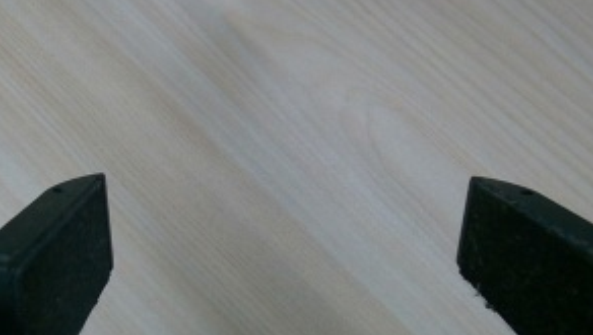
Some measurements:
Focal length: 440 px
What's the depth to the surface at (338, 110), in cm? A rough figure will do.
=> It's 22 cm away.
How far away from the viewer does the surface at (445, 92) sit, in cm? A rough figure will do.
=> Approximately 24 cm.
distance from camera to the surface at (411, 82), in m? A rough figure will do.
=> 0.23 m, roughly.
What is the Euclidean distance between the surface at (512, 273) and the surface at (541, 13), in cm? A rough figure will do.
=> It's about 23 cm.
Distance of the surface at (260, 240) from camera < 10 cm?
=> no
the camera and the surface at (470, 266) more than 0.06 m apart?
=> yes
